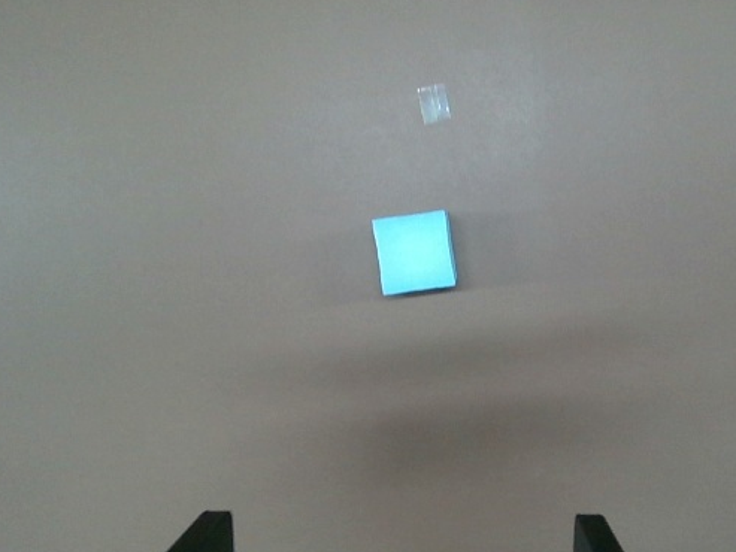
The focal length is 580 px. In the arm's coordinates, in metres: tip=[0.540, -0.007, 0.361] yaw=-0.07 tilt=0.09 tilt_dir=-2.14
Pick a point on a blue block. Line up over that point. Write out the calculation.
Blue block: at (415, 254)
Spot straight below the gripper: (448, 305)
Error right in the picture ≈ -0.023 m
Error up in the picture ≈ 0.053 m
Picture right, in the arm's axes = (cos(yaw), sin(yaw)) = (cos(-0.07), sin(-0.07)) = (0.998, -0.070)
Picture up, in the arm's axes = (-sin(yaw), cos(yaw)) = (0.070, 0.998)
Move = error right × picture right + error up × picture up = -0.023 × (0.998, -0.070) + 0.053 × (0.070, 0.998) = (-0.019, 0.055) m
Target = tip + move = (0.540, -0.007) + (-0.019, 0.055) = (0.521, 0.048) m
Distance to move = √((-0.019)² + 0.055²) = 0.058 m
Lined up to begin with (within 0.02 m)? 0.058 ≥ 0.02, so no
